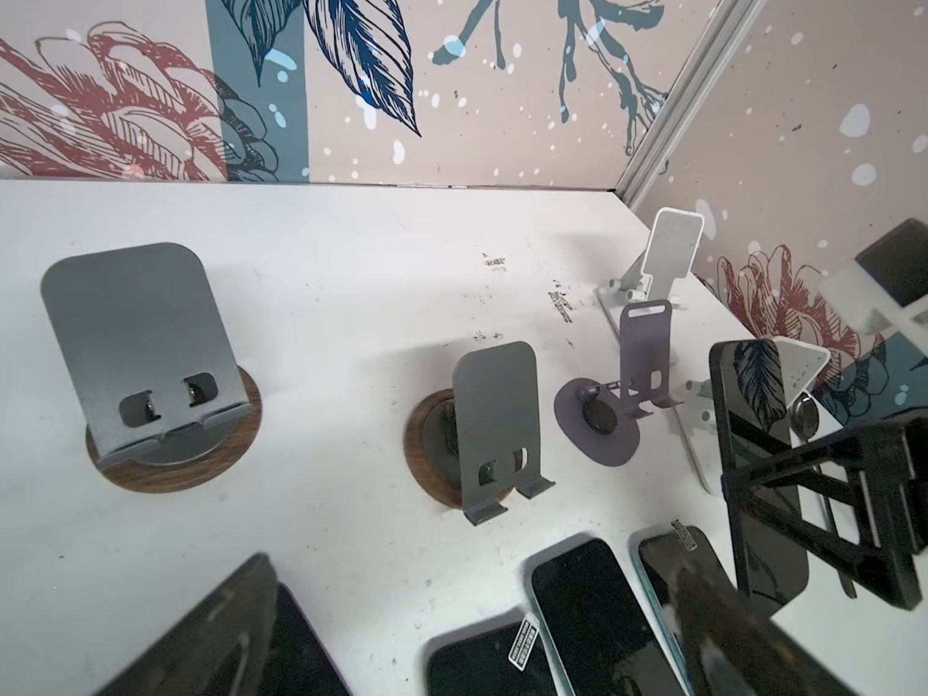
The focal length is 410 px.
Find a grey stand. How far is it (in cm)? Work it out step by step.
Position in the image: (130, 305)
Edges: (113, 250), (183, 461)
Size in pixels = sqrt((183 - 113)^2 + (461 - 250)^2) = 222 px
Real size ≈ 11.9 cm
Distance = focal length * real size / size in pixels = 410 * 11.9 / 222 = 22.0 cm
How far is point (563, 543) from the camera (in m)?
0.297
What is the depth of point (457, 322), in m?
0.407
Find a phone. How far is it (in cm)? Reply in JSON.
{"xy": [613, 662], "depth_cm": 24.9}
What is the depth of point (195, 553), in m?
0.229
